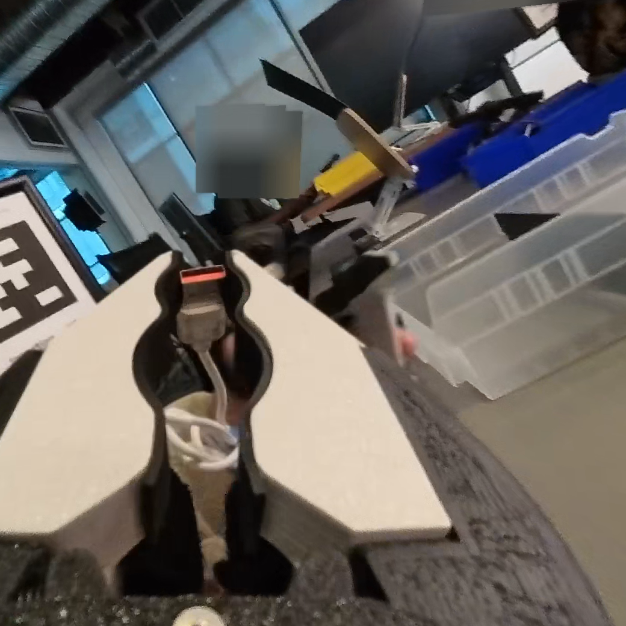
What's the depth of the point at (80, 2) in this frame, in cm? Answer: ~298cm.
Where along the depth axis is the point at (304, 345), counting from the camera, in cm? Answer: ~10cm.
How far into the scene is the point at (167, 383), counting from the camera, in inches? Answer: ~41in.
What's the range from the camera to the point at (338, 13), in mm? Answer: ~3576mm.
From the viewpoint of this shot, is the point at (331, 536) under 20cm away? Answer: Yes.
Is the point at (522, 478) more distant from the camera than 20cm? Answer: Yes.
